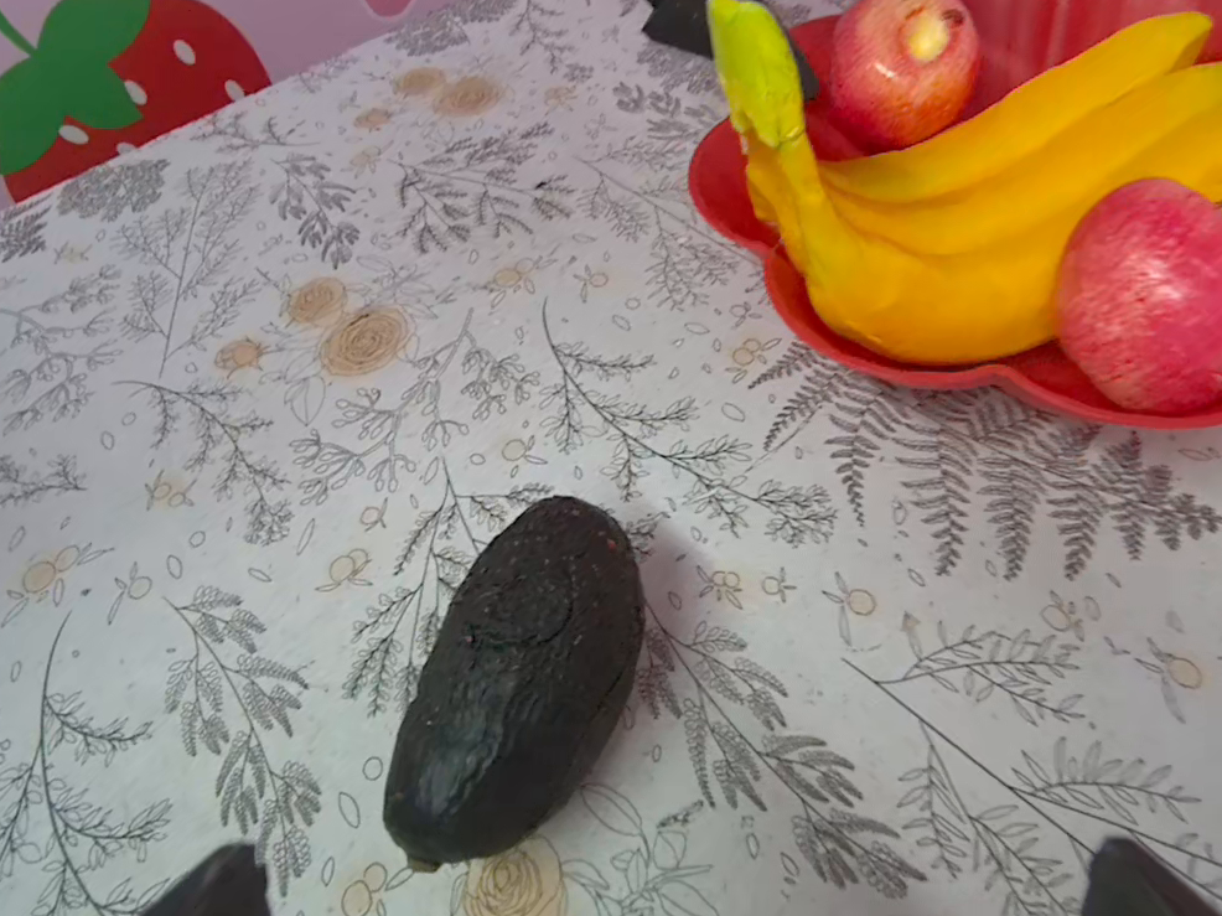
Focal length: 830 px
Measured across, the dark bumpy oval fruit located at x=537, y=646 comes to 1.9 inches.
The small red-pink apple located at x=1174, y=295 lies at a distance from the dark bumpy oval fruit located at x=537, y=646 of about 7.3 inches.
